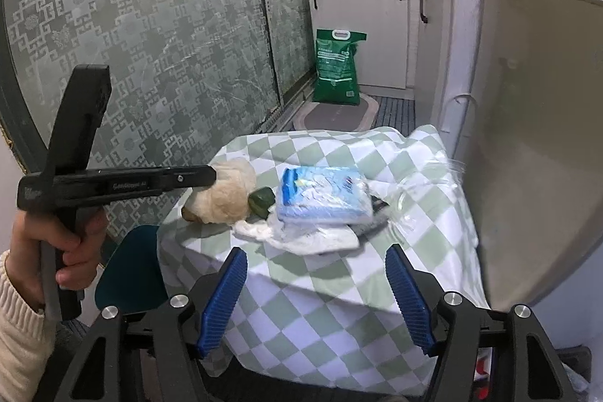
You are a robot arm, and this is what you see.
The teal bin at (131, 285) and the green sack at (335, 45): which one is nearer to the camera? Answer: That's the teal bin.
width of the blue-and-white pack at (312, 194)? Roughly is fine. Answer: About 0.07 m across.
